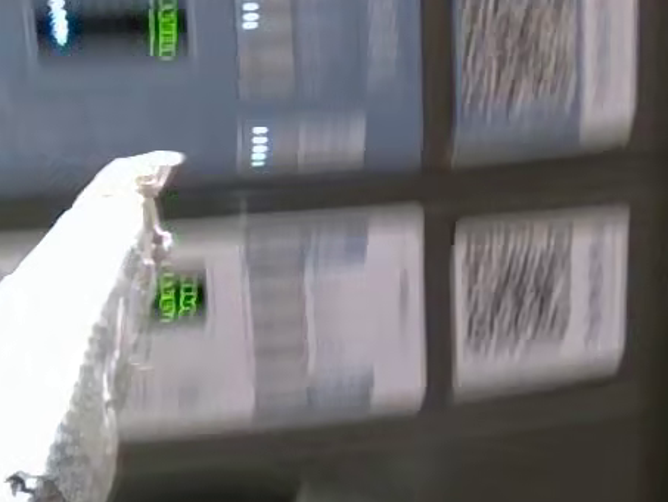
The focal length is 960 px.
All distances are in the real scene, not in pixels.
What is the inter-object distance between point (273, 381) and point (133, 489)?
0.308ft

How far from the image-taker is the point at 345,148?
462mm

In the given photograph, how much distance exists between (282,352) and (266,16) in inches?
6.49

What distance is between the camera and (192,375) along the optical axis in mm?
483

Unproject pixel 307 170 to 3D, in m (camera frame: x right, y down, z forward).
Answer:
(-0.013, -0.038, 0.461)

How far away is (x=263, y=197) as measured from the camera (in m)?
0.460

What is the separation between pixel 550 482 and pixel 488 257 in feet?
0.486

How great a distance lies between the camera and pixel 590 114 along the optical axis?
485 mm

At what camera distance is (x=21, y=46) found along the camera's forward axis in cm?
42.0

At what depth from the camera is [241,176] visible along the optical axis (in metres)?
0.456

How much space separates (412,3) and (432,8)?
0.010 meters

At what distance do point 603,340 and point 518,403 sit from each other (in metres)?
0.059

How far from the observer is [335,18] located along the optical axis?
1.450 ft

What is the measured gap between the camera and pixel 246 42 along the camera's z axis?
437mm

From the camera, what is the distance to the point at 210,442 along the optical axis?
1.635ft

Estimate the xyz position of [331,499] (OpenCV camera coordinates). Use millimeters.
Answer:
(-2, 136, 524)

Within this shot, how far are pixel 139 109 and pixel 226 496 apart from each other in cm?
21.0

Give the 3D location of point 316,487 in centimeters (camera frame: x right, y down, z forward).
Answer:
(-1.0, 12.9, 52.0)
